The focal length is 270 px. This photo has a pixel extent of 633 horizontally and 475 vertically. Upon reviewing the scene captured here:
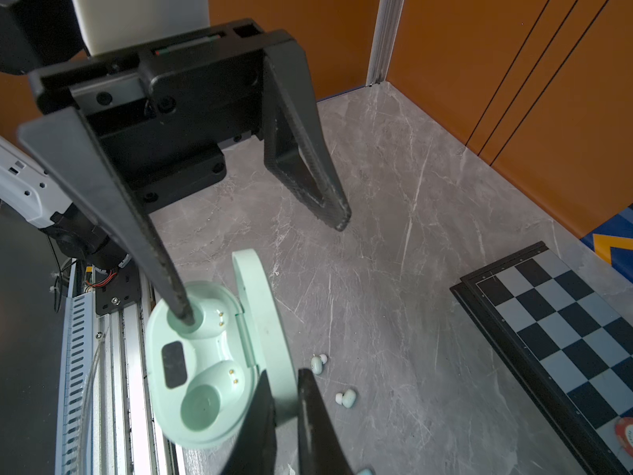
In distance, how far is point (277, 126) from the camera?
0.437 feet

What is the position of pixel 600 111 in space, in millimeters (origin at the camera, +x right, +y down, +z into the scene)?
(432, -183, 458)

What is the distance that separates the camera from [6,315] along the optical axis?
0.396 m

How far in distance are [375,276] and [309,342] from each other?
0.152 metres

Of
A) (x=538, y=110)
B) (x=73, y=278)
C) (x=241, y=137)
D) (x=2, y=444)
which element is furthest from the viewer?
(x=538, y=110)

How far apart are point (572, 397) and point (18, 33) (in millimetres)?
585

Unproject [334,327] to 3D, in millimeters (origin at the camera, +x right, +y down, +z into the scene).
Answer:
(25, 129, 418)

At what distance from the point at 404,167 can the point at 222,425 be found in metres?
0.590

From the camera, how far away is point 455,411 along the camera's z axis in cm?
37.3

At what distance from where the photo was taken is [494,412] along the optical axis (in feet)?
1.230

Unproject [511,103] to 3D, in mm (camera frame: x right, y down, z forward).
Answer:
(376, -245, 560)

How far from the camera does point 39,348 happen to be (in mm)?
375

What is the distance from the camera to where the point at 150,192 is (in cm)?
13.2

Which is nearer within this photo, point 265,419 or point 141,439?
point 265,419

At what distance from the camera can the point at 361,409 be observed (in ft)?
1.200

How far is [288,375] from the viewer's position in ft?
0.277

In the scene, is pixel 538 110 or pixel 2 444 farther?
pixel 538 110

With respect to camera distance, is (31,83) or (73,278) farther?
(73,278)

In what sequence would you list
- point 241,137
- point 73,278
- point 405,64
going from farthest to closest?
1. point 405,64
2. point 73,278
3. point 241,137

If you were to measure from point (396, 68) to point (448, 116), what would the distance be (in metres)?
0.215

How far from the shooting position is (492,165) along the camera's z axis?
637mm

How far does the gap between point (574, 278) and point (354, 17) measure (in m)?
0.682

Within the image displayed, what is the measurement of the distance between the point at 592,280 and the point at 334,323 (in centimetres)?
42.1
